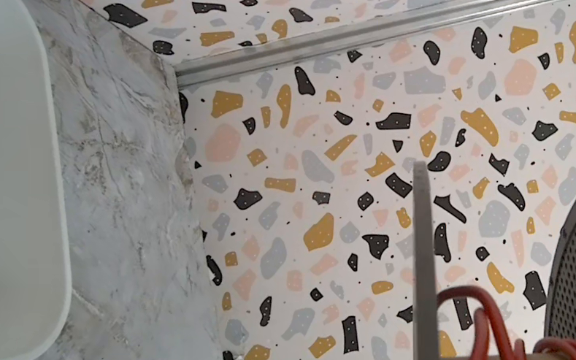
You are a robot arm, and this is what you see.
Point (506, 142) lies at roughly 76.3cm from the camera.
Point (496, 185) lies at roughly 76.3cm from the camera.
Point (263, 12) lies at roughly 73.8cm from the camera.
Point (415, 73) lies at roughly 80.2cm from the camera.
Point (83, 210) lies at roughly 54.9cm from the camera.
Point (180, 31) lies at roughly 76.9cm from the camera.
